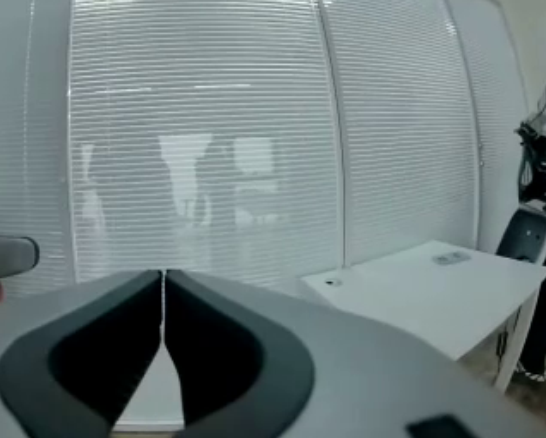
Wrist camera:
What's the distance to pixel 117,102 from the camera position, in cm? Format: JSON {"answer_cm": 71.4}
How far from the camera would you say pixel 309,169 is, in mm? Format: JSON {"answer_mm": 1055}
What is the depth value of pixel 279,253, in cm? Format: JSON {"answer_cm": 107.5}
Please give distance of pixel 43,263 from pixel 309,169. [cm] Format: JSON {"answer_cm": 108.5}
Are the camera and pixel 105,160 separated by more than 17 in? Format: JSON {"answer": true}
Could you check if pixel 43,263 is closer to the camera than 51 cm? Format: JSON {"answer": false}
